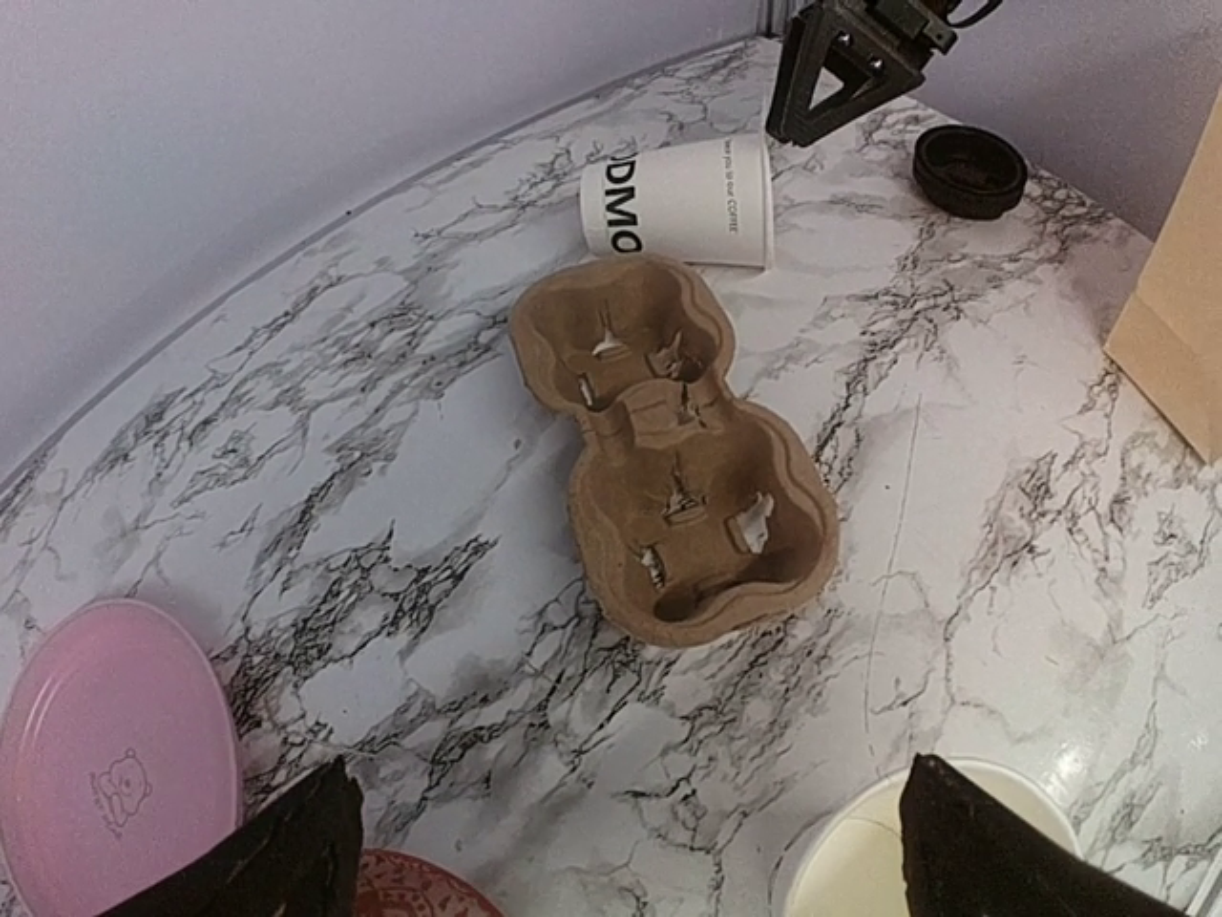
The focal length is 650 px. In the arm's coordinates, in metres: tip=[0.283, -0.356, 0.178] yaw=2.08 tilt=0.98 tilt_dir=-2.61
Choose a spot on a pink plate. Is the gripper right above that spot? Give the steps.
Pink plate: pixel (121, 784)
Where the gripper would land: (652, 819)
Gap right in the image ≈ -0.278 m
Gap up in the image ≈ -0.013 m (measured parallel to the ground, though from here the point appears above the landing spot)
Image right, in the arm's axes = (cos(yaw), sin(yaw)) = (cos(2.08), sin(2.08)) = (-0.487, 0.873)
Image up, in the arm's axes = (-sin(yaw), cos(yaw)) = (-0.873, -0.487)
Move = gap right × image right + gap up × image up = -0.278 × (-0.487, 0.873) + (-0.013) × (-0.873, -0.487) = (0.147, -0.236) m
Target = tip + move = (0.283, -0.356) + (0.147, -0.236) = (0.430, -0.592) m
Distance to move = √(0.147² + (-0.236)²) = 0.278 m
Lined up (within 0.02 m)? 0.278 ≥ 0.02, so no
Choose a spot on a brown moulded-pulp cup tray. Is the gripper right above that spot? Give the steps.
Brown moulded-pulp cup tray: pixel (701, 507)
Where the gripper would land: (652, 819)
Gap right in the image ≈ 0.028 m
Gap up in the image ≈ 0.140 m
Image right, in the arm's axes = (cos(yaw), sin(yaw)) = (cos(2.08), sin(2.08)) = (-0.487, 0.873)
Image up, in the arm's axes = (-sin(yaw), cos(yaw)) = (-0.873, -0.487)
Move = gap right × image right + gap up × image up = 0.028 × (-0.487, 0.873) + 0.140 × (-0.873, -0.487) = (-0.136, -0.044) m
Target = tip + move = (0.283, -0.356) + (-0.136, -0.044) = (0.147, -0.400) m
Distance to move = √((-0.136)² + (-0.044)²) = 0.143 m
Lined up (within 0.02 m)? 0.143 ≥ 0.02, so no
